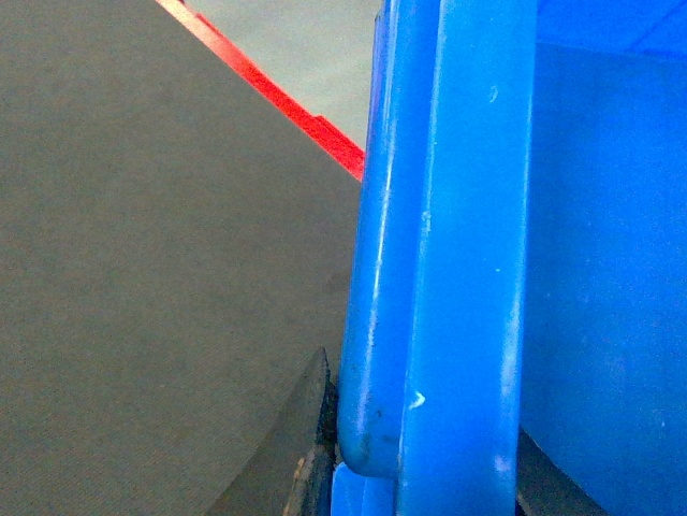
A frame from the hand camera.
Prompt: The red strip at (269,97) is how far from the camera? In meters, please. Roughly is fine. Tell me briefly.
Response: Relative to the camera, the red strip at (269,97) sits at a depth of 0.54 meters.

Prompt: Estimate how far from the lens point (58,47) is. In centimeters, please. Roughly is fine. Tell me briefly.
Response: Point (58,47) has a depth from the camera of 56 centimeters.

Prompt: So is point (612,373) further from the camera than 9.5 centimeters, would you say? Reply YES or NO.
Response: YES

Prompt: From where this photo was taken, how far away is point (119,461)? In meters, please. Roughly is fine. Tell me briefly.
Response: The distance between the lens and point (119,461) is 0.31 meters.

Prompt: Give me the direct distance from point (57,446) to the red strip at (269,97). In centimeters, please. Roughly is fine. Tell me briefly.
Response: The direct distance between point (57,446) and the red strip at (269,97) works out to 42 centimeters.

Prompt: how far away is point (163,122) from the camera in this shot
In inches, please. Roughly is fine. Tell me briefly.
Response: The distance between the lens and point (163,122) is 20 inches.

